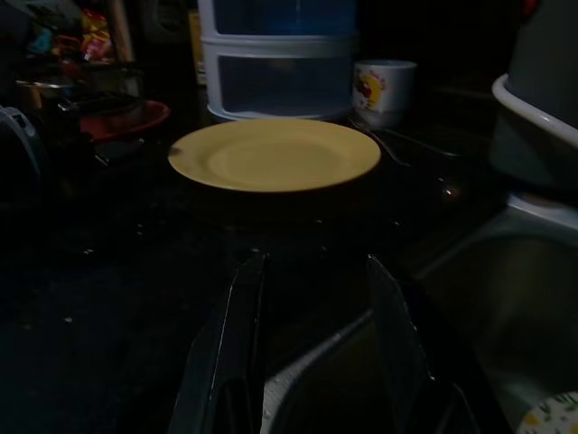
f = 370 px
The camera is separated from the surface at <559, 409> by 31 cm.
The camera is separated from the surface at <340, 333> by 22 cm.
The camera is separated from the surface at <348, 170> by 34 cm.
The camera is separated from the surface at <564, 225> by 32 cm.
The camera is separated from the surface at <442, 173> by 36 cm.
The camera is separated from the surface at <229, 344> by 7 cm.
